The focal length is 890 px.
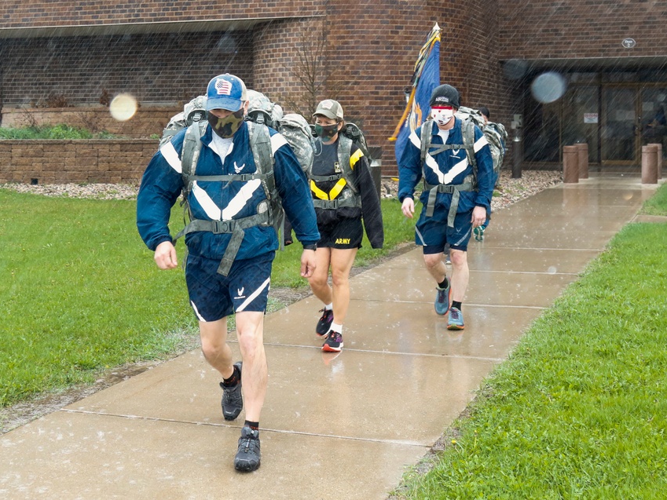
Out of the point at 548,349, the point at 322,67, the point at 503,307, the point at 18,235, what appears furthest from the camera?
the point at 322,67

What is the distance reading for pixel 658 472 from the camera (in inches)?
155

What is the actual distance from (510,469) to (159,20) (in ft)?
64.0

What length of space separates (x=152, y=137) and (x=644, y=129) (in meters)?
15.2

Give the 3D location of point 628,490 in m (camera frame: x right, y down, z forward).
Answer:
(1.25, 1.03, 3.76)

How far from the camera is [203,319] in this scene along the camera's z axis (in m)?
4.60

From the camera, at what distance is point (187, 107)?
16.8 feet

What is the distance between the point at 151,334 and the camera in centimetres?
695

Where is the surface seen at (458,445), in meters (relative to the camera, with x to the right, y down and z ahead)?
(0.62, 0.97, 4.42)

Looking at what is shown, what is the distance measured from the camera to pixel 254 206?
176 inches

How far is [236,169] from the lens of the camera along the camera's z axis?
176 inches

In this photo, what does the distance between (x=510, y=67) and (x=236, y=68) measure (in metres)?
8.10

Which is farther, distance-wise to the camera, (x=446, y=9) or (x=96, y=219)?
(x=446, y=9)

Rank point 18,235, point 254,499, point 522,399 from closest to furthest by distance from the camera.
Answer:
point 254,499, point 522,399, point 18,235

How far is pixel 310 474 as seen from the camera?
4.20 meters

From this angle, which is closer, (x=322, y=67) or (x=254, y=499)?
(x=254, y=499)

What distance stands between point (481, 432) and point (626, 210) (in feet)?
38.3

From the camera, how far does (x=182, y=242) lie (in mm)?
11337

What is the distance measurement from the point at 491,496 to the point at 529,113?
25516 millimetres

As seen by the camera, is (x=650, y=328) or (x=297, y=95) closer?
(x=650, y=328)

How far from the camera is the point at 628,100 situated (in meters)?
27.6

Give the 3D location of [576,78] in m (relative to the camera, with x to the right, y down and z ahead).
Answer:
(7.59, -5.35, 27.72)

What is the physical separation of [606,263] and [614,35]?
16.4m
